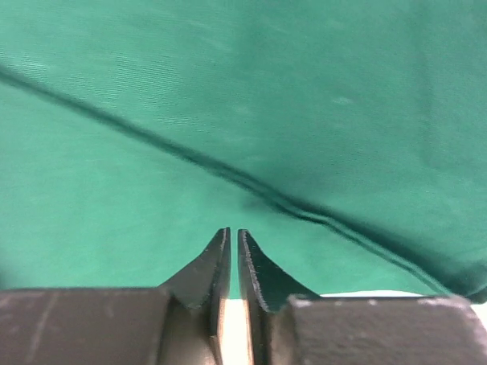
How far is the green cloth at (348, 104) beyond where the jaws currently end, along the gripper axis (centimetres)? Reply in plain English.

The forward distance from the fingertips along the tool axis to the green cloth at (348, 104) is 2.1 cm.

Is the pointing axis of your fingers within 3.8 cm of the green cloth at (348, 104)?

no

